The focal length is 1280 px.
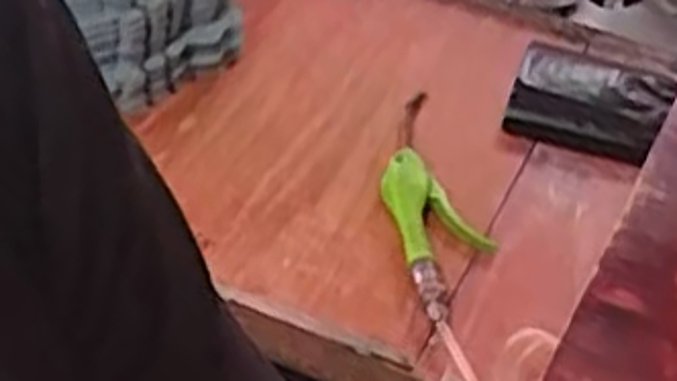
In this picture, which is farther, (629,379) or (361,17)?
(361,17)

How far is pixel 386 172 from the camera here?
102.9cm

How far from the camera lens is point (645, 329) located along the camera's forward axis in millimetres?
658

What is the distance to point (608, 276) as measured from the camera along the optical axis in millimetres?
687

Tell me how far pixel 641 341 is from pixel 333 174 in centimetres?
45.3

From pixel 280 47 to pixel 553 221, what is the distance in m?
0.330

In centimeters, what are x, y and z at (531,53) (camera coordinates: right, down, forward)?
(17.3, -12.3, 113.8)

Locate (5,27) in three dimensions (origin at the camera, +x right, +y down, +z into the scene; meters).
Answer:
(-0.061, -0.030, 0.236)

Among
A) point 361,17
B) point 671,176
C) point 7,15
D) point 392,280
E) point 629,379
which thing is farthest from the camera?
point 361,17

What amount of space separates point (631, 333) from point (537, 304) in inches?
10.77

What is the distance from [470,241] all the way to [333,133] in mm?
165

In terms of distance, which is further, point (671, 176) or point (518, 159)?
point (518, 159)

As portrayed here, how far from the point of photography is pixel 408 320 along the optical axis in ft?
3.109

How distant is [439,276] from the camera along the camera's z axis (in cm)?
97.7

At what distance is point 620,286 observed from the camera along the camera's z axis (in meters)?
0.681

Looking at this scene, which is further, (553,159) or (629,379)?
(553,159)

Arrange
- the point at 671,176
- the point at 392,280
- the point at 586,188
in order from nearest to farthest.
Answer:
the point at 671,176, the point at 392,280, the point at 586,188

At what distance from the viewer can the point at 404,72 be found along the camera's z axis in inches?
43.99

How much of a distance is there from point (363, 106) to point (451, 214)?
14.1 cm

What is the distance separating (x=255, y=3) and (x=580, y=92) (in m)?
0.322

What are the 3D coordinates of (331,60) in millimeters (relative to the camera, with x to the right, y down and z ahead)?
(-6, -117, 1151)

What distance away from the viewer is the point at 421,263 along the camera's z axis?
3.200ft

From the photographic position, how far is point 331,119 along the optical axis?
110.5 cm
